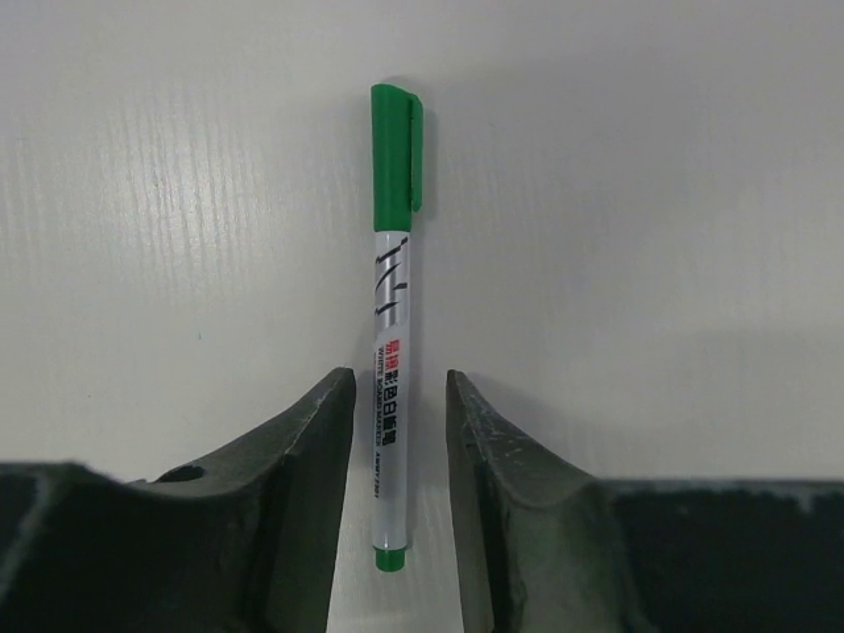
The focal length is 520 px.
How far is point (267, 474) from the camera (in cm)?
7.5
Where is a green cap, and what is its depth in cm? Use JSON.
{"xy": [397, 108], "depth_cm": 14.5}
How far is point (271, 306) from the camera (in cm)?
15.7
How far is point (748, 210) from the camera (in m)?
0.153
